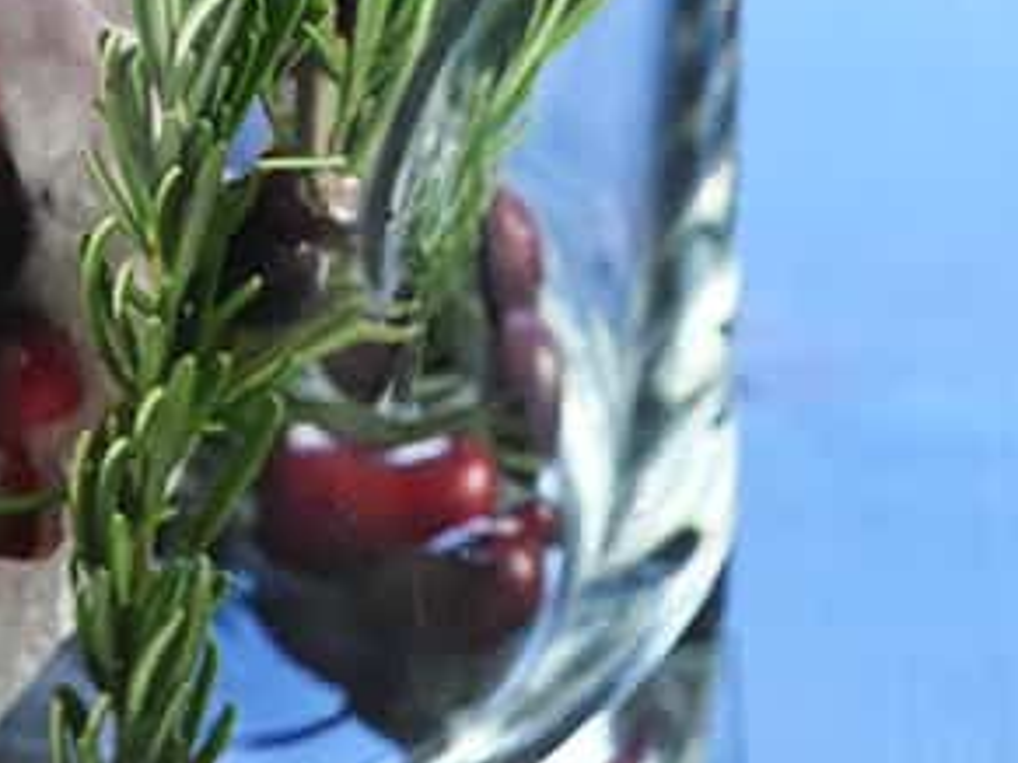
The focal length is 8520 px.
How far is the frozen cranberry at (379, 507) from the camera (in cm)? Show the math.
Edges: (259, 497), (497, 504)
True size ≈ 2.1 cm
Size in pixels = √((497 - 259)² + (504 - 497)²) = 238 px
Distance from the camera = focal length · true size / size in pixels = 8520 · 2.1 / 238 = 75.2 cm
